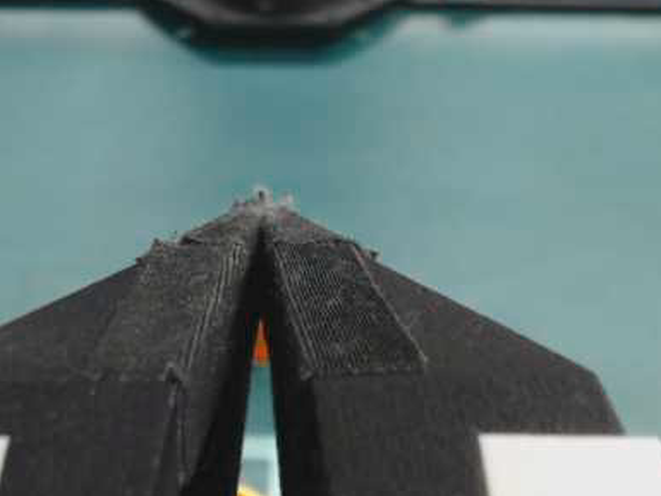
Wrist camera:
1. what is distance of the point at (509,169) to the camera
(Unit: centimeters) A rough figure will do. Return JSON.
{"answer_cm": 52}
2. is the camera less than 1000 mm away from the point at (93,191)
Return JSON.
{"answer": true}
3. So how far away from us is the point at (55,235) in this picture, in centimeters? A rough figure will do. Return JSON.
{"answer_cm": 45}
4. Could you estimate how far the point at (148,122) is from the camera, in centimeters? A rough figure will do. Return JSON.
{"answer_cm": 52}
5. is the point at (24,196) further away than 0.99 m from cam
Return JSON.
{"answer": false}
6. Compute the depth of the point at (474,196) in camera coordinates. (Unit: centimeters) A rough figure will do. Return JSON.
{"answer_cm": 50}
